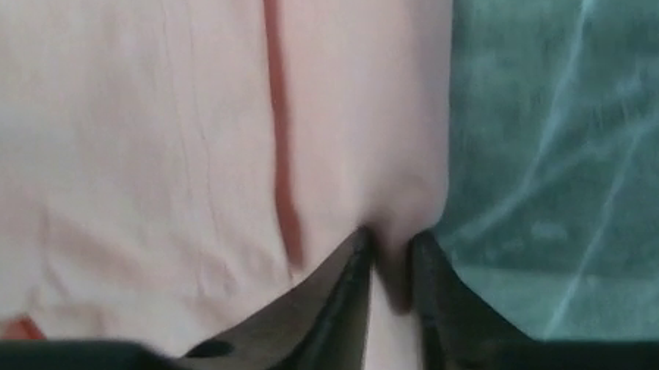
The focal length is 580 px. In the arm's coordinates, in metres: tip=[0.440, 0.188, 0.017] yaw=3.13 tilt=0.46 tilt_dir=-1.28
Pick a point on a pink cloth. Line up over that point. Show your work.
Pink cloth: pixel (191, 19)
Where the gripper would land: (390, 243)
Error right in the picture: about -0.046 m
Error up in the picture: about 0.055 m
Picture right, in the arm's axes = (cos(yaw), sin(yaw)) = (cos(3.13), sin(3.13)) = (-1.000, 0.012)
Picture up, in the arm's axes = (-sin(yaw), cos(yaw)) = (-0.012, -1.000)
Move = error right * picture right + error up * picture up = -0.046 * (-1.000, 0.012) + 0.055 * (-0.012, -1.000) = (0.045, -0.056) m
New position = tip + move = (0.440, 0.188) + (0.045, -0.056) = (0.485, 0.132) m
Length of the move = sqrt(0.045^2 + (-0.056)^2) = 0.072 m
Lined up before the move (within 0.02 m)? 0.072 >= 0.02, so no
